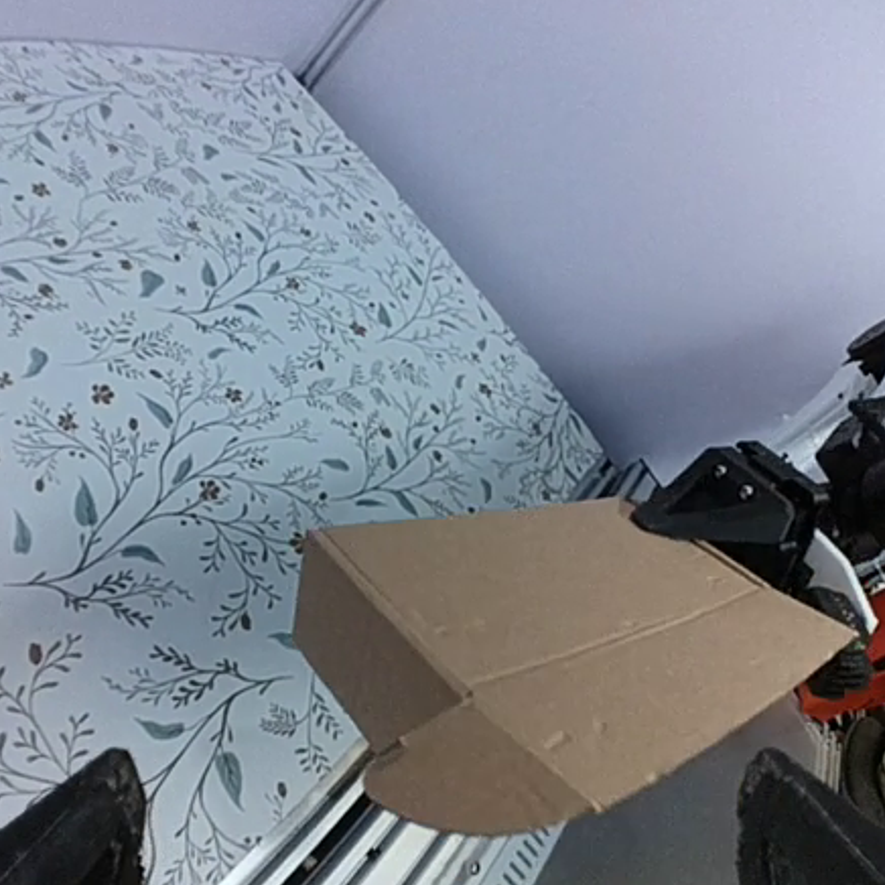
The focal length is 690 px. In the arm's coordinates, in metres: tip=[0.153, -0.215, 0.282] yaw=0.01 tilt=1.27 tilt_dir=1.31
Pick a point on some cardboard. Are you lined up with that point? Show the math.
Cardboard: at (534, 662)
Spot straight below the gripper: (55, 860)
Gap right in the picture ≈ 0.074 m
Gap up in the picture ≈ 0.059 m
Picture right, in the arm's axes = (cos(yaw), sin(yaw)) = (cos(0.01), sin(0.01)) = (1.000, 0.010)
Picture up, in the arm's axes = (-sin(yaw), cos(yaw)) = (-0.010, 1.000)
Move = gap right × picture right + gap up × picture up = 0.074 × (1.000, 0.010) + 0.059 × (-0.010, 1.000) = (0.073, 0.060) m
New position = tip + move = (0.153, -0.215) + (0.073, 0.060) = (0.226, -0.155) m
Distance to move = √(0.073² + 0.060²) = 0.094 m
Lined up (within 0.02 m)? 0.094 ≥ 0.02, so no
